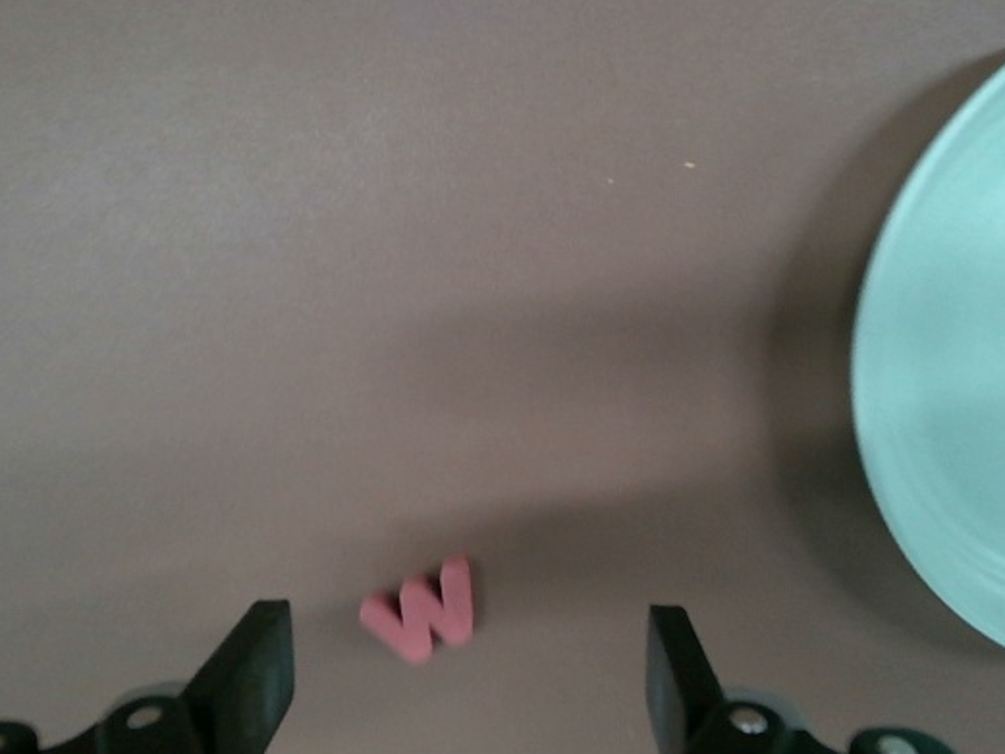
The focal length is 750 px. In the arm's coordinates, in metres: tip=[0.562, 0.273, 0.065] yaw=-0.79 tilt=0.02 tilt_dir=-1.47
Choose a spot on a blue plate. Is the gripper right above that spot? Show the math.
Blue plate: pixel (992, 411)
Where the gripper would land: (484, 524)
Error right in the image ≈ 0.155 m
Error up in the image ≈ 0.035 m
Image right, in the arm's axes = (cos(yaw), sin(yaw)) = (cos(-0.79), sin(-0.79)) = (0.704, -0.710)
Image up, in the arm's axes = (-sin(yaw), cos(yaw)) = (0.710, 0.704)
Move = error right × image right + error up × image up = 0.155 × (0.704, -0.710) + 0.035 × (0.710, 0.704) = (0.134, -0.085) m
Target = tip + move = (0.562, 0.273) + (0.134, -0.085) = (0.696, 0.188) m
Length of the move = √(0.134² + (-0.085)²) = 0.159 m
Lined up (within 0.02 m)? 0.159 ≥ 0.02, so no
